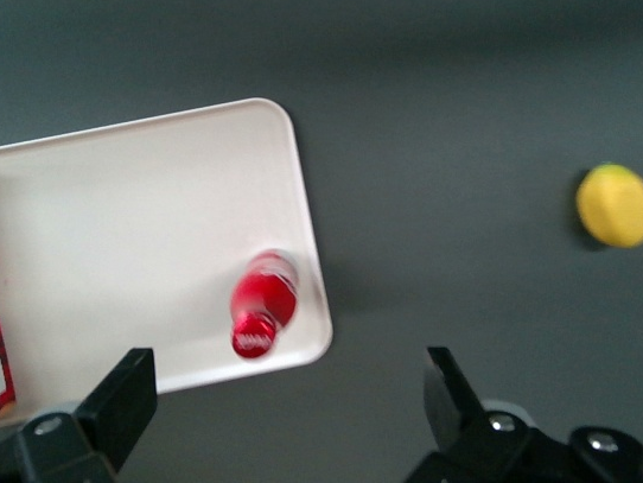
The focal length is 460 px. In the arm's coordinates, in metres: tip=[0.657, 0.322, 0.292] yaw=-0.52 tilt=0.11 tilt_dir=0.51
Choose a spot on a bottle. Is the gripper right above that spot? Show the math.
Bottle: at (262, 307)
Where the gripper would land: (289, 241)
Error right in the picture ≈ -0.019 m
Error up in the picture ≈ -0.028 m
Picture right, in the arm's axes = (cos(yaw), sin(yaw)) = (cos(-0.52), sin(-0.52)) = (0.868, -0.497)
Picture up, in the arm's axes = (-sin(yaw), cos(yaw)) = (0.497, 0.868)
Move = error right · picture right + error up · picture up = -0.019 · (0.868, -0.497) + (-0.028) · (0.497, 0.868) = (-0.030, -0.015) m
New position = tip + move = (0.657, 0.322) + (-0.030, -0.015) = (0.627, 0.307) m
Distance to move = √((-0.030)² + (-0.015)²) = 0.034 m
Lined up (within 0.02 m)? 0.034 ≥ 0.02, so no
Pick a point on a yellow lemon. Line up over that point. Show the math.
Yellow lemon: at (615, 198)
Where the gripper would land: (289, 241)
Error right in the picture ≈ 0.308 m
Error up in the picture ≈ 0.037 m
Picture right, in the arm's axes = (cos(yaw), sin(yaw)) = (cos(-0.52), sin(-0.52)) = (0.868, -0.497)
Picture up, in the arm's axes = (-sin(yaw), cos(yaw)) = (0.497, 0.868)
Move = error right · picture right + error up · picture up = 0.308 · (0.868, -0.497) + 0.037 · (0.497, 0.868) = (0.286, -0.121) m
New position = tip + move = (0.657, 0.322) + (0.286, -0.121) = (0.943, 0.201) m
Distance to move = √(0.286² + (-0.121)²) = 0.311 m
Lined up already (within 0.02 m)? 0.311 ≥ 0.02, so no
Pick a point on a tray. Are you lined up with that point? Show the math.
Tray: at (122, 230)
Where the gripper would land: (289, 241)
Error right in the picture ≈ -0.162 m
Error up in the picture ≈ 0.015 m
Picture right, in the arm's axes = (cos(yaw), sin(yaw)) = (cos(-0.52), sin(-0.52)) = (0.868, -0.497)
Picture up, in the arm's axes = (-sin(yaw), cos(yaw)) = (0.497, 0.868)
Move = error right · picture right + error up · picture up = -0.162 · (0.868, -0.497) + 0.015 · (0.497, 0.868) = (-0.133, 0.094) m
New position = tip + move = (0.657, 0.322) + (-0.133, 0.094) = (0.524, 0.416) m
Distance to move = √((-0.133)² + 0.094²) = 0.163 m
Lined up (within 0.02 m)? 0.163 ≥ 0.02, so no
